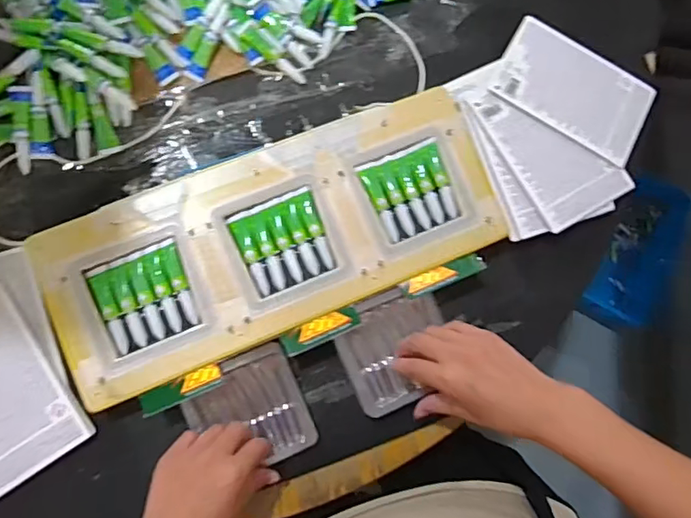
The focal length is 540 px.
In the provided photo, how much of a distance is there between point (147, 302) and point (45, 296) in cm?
9.3

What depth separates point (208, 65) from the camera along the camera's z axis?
55.5 centimetres

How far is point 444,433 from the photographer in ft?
1.821

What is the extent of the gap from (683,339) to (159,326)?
1300 mm

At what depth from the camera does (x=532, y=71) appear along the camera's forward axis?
595 mm

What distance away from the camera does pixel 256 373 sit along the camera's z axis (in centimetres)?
51.2

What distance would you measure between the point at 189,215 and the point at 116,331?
0.123 metres

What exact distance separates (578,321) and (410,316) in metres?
1.058

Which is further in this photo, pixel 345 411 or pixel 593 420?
pixel 345 411

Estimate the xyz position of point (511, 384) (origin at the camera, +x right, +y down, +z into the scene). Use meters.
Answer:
(0.135, 0.101, 0.442)

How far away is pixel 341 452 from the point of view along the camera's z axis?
1.742 feet

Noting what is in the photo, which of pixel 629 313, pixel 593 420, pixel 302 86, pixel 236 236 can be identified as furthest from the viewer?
pixel 629 313

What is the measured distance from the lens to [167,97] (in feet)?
1.803

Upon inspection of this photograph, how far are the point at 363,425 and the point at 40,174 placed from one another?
1.325ft

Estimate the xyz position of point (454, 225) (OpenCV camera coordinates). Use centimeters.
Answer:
(10.8, -3.3, 54.0)

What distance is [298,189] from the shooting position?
0.524 m

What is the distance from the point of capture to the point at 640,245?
1.409m

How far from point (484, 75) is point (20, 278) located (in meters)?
0.505

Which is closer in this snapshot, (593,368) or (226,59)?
(226,59)

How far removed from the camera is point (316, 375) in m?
0.541

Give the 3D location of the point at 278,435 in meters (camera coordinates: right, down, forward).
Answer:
(-0.063, 0.167, 0.513)

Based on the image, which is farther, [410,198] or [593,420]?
[410,198]

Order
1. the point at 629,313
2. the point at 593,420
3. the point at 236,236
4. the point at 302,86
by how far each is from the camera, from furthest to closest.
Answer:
the point at 629,313 → the point at 302,86 → the point at 236,236 → the point at 593,420
